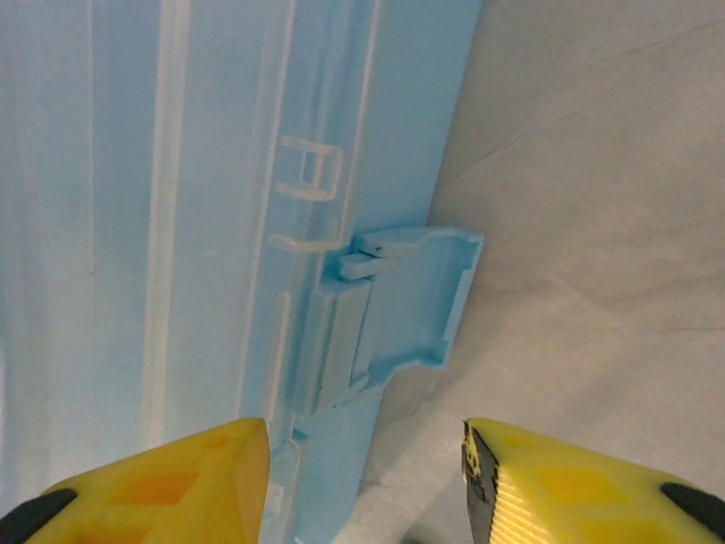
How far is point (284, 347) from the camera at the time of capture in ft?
0.289

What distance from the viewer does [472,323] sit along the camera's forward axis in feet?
0.498

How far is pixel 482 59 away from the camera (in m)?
0.135

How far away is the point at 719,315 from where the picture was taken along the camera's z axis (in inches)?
4.54

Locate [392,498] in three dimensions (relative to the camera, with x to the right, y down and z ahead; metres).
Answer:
(0.015, 0.094, 0.185)

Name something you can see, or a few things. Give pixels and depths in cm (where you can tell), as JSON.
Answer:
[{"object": "light-blue box", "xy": [170, 204]}, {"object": "pale table", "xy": [599, 170], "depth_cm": 12.4}]

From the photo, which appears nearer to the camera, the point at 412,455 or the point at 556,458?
the point at 556,458

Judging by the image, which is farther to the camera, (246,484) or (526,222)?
(526,222)

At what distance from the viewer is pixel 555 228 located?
133 millimetres

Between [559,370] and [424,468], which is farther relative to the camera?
[424,468]

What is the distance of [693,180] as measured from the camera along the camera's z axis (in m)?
0.113

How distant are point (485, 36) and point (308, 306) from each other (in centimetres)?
10.2

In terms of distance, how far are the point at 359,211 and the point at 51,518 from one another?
6.8cm

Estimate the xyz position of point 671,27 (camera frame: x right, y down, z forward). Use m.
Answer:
(0.078, -0.061, 0.110)

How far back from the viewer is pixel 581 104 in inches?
4.86

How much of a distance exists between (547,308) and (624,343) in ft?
0.075

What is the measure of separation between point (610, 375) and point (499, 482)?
8.2 cm

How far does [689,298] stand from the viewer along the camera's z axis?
0.118 m
